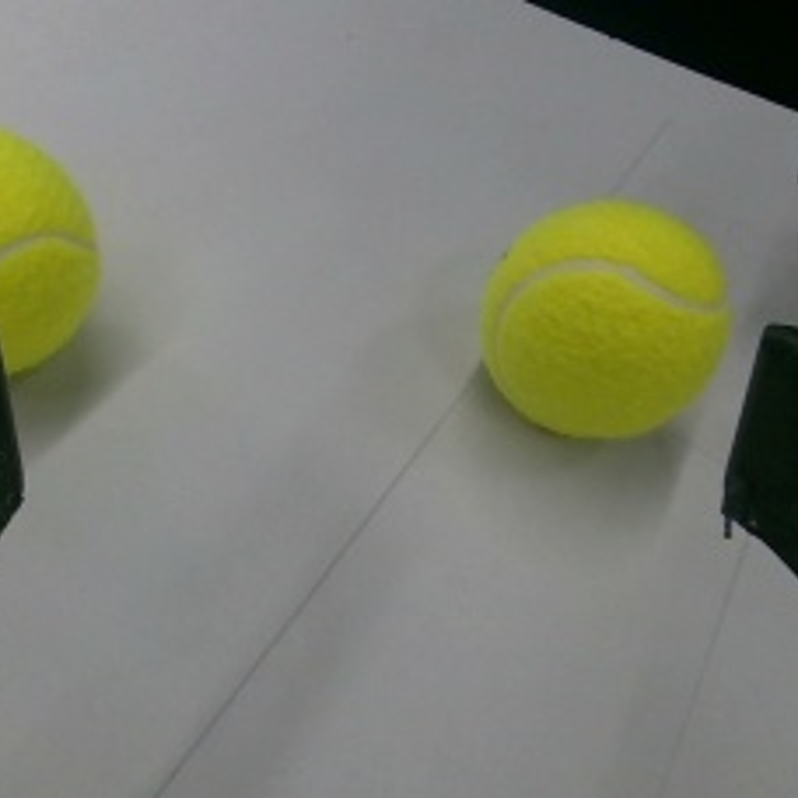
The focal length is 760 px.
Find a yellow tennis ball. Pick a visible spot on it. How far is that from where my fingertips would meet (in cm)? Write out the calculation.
Where the fingertips would meet: at (358, 387), depth ~ 10.8 cm
Yellow tennis ball: at (607, 323), depth ~ 18.8 cm
Ahead = object depth - fingertip depth = 18.8 - 10.8 = 8.0 cm
Right of the fingertips ~ 6.5 cm
Down from the fingertips ~ -1.9 cm
Distance = sqrt(ahead**2 + right**2 + down**2) = sqrt(8.0**2 + 6.5**2 + (-1.9)**2) = 10.5 cm
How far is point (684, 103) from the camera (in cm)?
37.8
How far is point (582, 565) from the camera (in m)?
0.21
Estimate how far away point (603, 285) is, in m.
0.19
